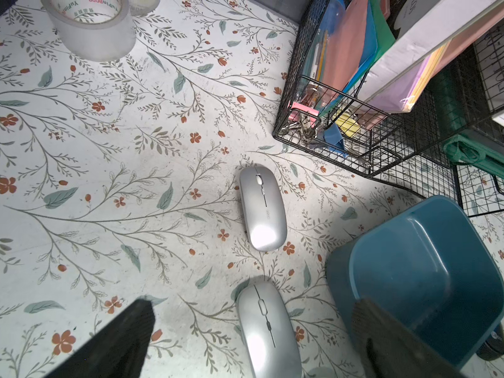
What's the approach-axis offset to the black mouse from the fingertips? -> 112 mm
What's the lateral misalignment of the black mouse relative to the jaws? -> right 354 mm
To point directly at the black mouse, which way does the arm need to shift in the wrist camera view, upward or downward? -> down
